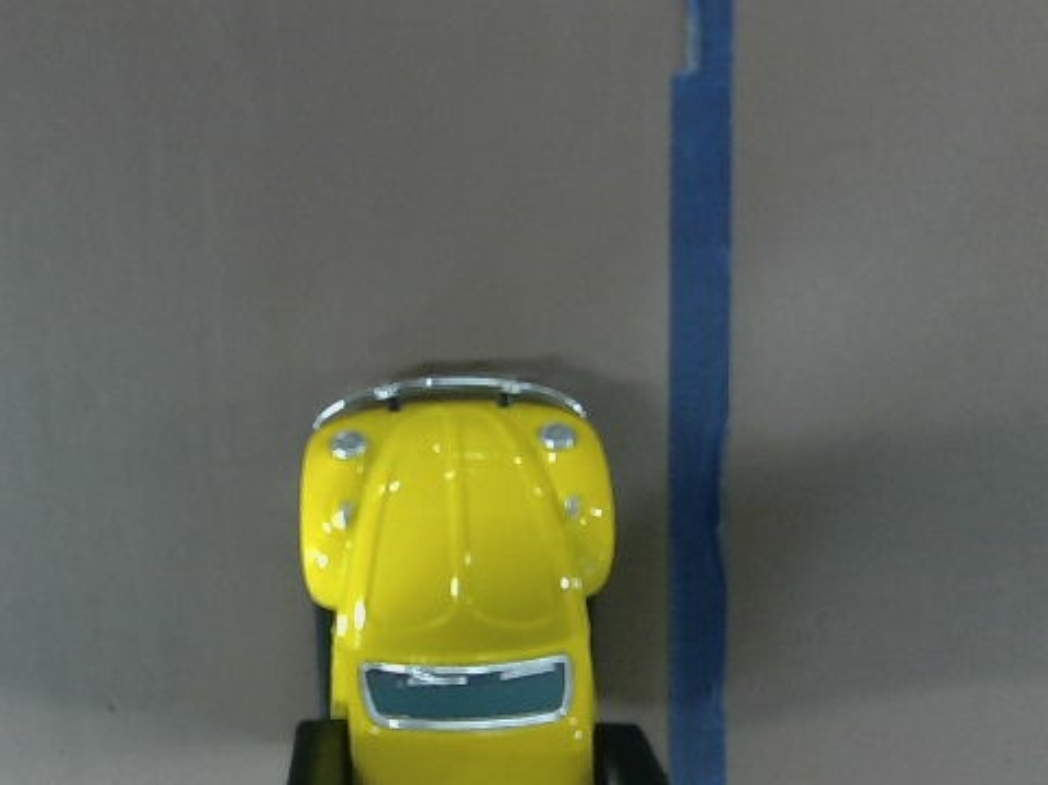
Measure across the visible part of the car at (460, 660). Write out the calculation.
Physical size ≈ 3.7 cm
Edges: (331, 660), (591, 660)
Apparent size = 591 - 331 = 260 px
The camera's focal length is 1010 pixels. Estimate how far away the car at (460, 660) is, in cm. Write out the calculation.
Depth = focal length * physical size / apparent size = 1010 * 3.7 / 260 = 14.4 cm
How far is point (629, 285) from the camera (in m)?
0.17
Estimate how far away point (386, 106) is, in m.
0.16
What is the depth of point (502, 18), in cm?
16.0
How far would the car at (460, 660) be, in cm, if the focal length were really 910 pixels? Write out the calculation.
Depth = focal length * physical size / apparent size = 910 * 3.7 / 260 = 12.9 cm
